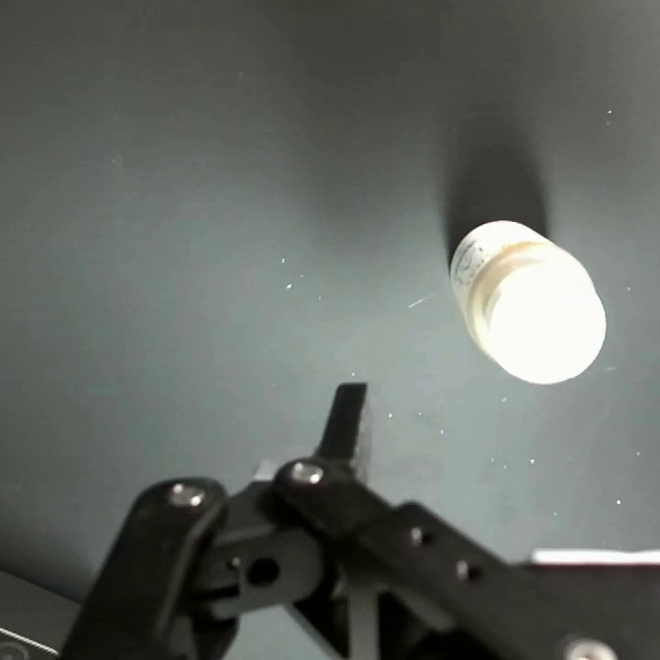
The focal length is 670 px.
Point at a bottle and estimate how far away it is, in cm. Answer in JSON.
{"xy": [533, 310], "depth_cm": 22.7}
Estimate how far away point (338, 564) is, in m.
0.098
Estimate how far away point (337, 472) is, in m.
0.115
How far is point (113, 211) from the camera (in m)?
0.317
